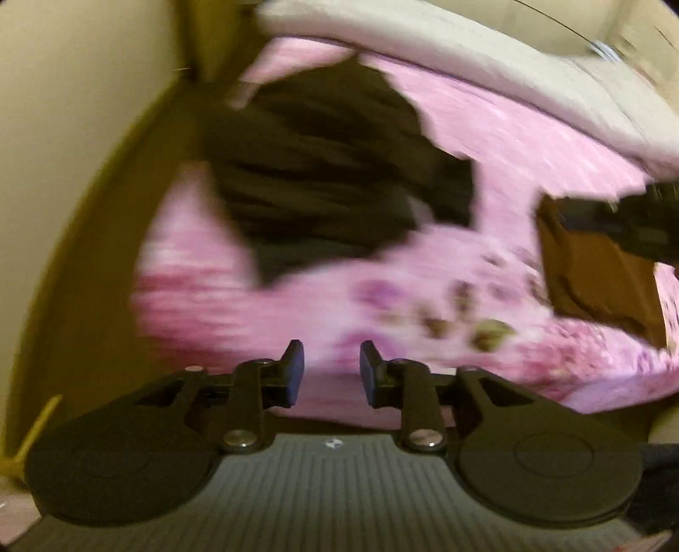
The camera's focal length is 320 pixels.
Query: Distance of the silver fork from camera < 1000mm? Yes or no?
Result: No silver fork visible.
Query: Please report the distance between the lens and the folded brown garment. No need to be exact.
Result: 445mm.
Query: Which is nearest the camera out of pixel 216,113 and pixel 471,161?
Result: Pixel 216,113.
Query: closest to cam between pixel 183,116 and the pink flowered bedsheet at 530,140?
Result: The pink flowered bedsheet at 530,140.
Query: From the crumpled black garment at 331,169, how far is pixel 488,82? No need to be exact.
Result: 698mm.
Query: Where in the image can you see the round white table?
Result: Not in view.
